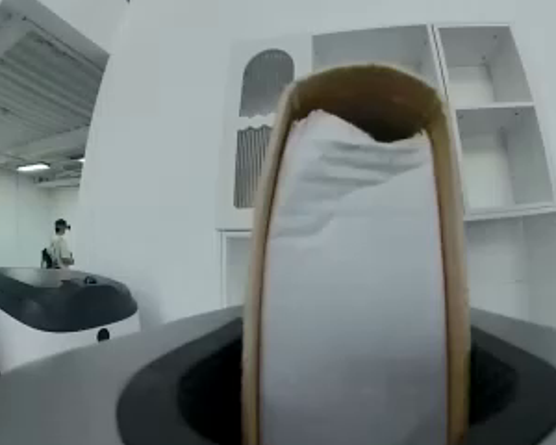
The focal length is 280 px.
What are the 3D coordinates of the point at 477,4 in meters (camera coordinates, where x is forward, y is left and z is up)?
(0.798, -0.854, 0.961)

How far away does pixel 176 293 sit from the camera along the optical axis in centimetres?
121.3

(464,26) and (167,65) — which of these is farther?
(167,65)

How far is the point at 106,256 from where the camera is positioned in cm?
137.5

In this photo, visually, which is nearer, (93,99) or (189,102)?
(189,102)

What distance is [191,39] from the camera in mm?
1292

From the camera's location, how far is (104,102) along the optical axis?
1485mm

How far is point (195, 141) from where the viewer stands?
4.014ft

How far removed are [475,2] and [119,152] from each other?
1.898 m

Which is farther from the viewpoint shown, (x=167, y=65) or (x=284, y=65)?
(x=167, y=65)

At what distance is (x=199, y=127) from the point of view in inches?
48.07

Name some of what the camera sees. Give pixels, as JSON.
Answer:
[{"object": "book", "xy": [356, 260]}]

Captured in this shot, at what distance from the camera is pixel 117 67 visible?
58.41 inches

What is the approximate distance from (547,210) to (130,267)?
1623mm

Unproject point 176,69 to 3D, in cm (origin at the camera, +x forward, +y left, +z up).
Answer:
(130.4, 54.8, 75.7)

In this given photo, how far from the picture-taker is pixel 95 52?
1.499 meters

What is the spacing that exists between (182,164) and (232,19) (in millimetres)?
779

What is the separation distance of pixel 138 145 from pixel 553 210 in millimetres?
1697
